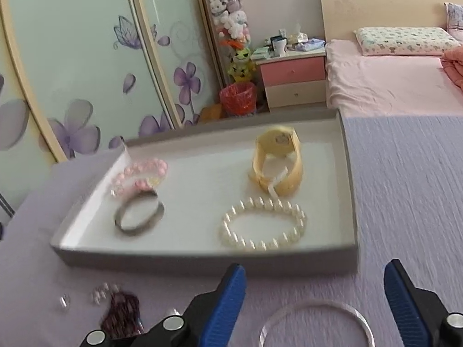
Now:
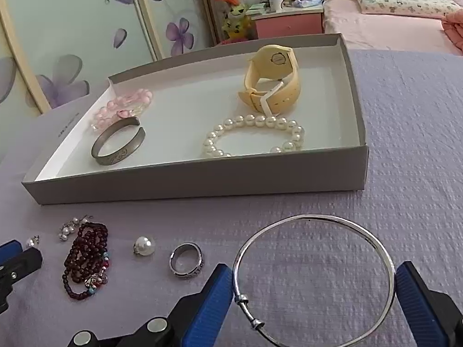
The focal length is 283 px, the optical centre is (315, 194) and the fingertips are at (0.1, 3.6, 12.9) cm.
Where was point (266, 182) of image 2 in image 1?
[275, 270]
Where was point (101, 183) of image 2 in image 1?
[129, 259]
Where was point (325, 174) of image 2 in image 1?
[324, 265]
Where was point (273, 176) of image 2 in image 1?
[281, 266]
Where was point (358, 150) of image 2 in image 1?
[351, 248]
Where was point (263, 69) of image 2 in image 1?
[269, 148]
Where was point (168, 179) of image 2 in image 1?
[192, 265]
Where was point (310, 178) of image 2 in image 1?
[312, 267]
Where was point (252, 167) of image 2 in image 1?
[263, 260]
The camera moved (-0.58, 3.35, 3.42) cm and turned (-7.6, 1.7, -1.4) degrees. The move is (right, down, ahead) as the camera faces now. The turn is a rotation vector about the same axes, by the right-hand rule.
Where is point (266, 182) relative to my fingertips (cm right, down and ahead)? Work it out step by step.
Same point in image 1: (275, 270)
Lens distortion: small
Without the rotation = (275, 270) rotated by (7.6, -1.7, 1.4) degrees = (266, 230)
Disparity in y = 230 − 182 = 48 px
Pixels from centre = 230 − 194 = 36 px
Depth = (focal length × move down − pixels from centre × move ahead) / disparity = (283 × 3.35 − 36 × 3.42) / 48 = (948.05 − 123.12) / 48 = 824.93 / 48 = 17.2 cm
Right of the camera = (x − centre x) × depth / focal length = (266 − 315) × 17.2 / 283 = -3.0 cm
Down from the camera = (y − centre y) × depth / focal length = (182 − 194) × 17.2 / 283 = -0.7 cm
From the fingertips = (right, down, depth) − fingertips = (-3.0, -0.7, 17.2) − (0.1, 3.6, 12.9) = (-3.1, -4.3, 4.3) cm
Between the fingers? no
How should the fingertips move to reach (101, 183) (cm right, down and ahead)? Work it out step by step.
Same point in image 1: (129, 259)
Lens distortion: too large to triangulate
Depth ≈ 16.3 cm
Right of the camera ≈ -15.6 cm
Down from the camera ≈ -0.8 cm
From the fingertips = (right, down, depth) − fingertips = (-15.6, -0.8, 16.3) − (0.1, 3.6, 12.9) = (-15.7, -4.4, 3.4) cm
Between the fingers? no
